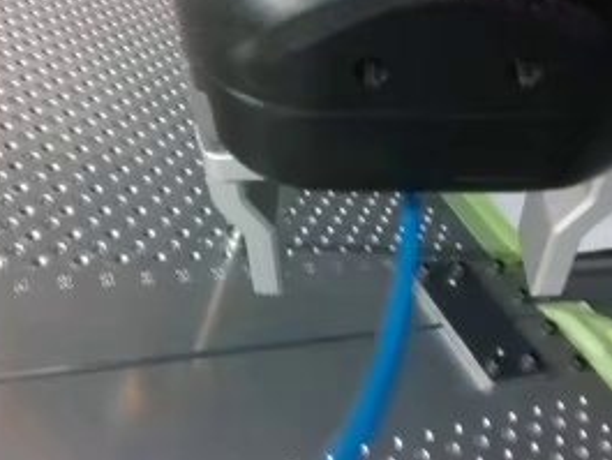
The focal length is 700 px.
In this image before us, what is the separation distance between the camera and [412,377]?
380mm

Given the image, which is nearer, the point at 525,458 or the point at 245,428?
the point at 245,428

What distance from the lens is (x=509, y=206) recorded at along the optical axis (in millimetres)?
577

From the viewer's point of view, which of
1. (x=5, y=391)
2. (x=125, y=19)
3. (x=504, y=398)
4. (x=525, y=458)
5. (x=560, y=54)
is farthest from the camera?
(x=125, y=19)

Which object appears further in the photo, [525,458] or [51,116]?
[51,116]

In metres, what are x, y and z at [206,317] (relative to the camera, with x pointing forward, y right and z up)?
(0.367, -0.051, -0.046)

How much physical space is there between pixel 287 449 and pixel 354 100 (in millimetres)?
263

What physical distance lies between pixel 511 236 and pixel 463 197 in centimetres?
5.2

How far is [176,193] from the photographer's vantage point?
17.41 inches

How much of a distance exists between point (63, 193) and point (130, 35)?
0.751ft

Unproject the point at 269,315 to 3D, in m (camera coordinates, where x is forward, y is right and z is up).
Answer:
(0.383, -0.020, -0.047)

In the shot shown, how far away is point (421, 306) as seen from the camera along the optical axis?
1.426 feet

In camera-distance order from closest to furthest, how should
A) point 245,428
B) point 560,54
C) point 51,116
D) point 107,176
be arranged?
1. point 560,54
2. point 245,428
3. point 107,176
4. point 51,116

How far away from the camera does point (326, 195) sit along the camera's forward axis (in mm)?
497

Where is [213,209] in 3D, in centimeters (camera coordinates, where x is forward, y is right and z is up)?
(44.2, -5.7, 1.3)

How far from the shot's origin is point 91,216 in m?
0.401

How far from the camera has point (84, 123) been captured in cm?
47.3

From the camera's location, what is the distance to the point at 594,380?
1.407 ft

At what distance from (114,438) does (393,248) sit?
0.236m

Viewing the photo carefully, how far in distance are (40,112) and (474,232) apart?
1.024 ft

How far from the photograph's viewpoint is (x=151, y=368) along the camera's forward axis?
330 mm

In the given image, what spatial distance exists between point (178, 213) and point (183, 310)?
0.270 ft

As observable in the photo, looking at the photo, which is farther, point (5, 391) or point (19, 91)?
point (19, 91)
